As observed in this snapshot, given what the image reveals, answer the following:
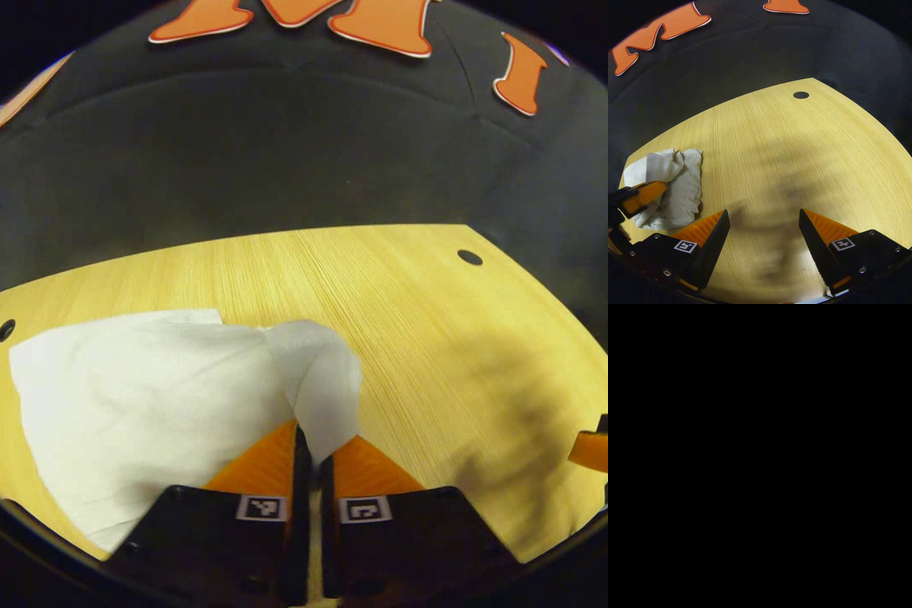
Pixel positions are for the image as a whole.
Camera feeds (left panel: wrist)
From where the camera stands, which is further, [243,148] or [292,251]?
[292,251]

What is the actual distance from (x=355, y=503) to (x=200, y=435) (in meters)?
0.146

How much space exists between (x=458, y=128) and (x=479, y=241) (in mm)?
275

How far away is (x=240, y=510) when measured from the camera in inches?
2.46

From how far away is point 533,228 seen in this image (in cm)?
36.7

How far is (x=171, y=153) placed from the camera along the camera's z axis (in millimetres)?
261

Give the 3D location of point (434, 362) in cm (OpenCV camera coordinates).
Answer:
(13.8, 7.0, 25.8)

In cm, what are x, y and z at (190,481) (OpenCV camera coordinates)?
(-8.5, 14.4, 14.3)

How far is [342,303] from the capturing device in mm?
327

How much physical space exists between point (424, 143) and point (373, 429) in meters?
0.419

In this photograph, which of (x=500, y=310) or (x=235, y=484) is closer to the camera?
(x=235, y=484)

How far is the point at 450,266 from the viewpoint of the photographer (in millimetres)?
390

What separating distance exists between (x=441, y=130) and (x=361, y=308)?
325mm

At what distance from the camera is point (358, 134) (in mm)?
283

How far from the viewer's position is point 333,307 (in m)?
0.321

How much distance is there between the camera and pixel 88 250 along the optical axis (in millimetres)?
326

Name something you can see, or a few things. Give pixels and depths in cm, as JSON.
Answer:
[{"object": "table", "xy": [417, 338], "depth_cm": 28.3}, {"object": "white trousers", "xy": [146, 406], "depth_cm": 18.6}]

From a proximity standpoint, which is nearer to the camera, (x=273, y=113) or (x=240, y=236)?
(x=273, y=113)
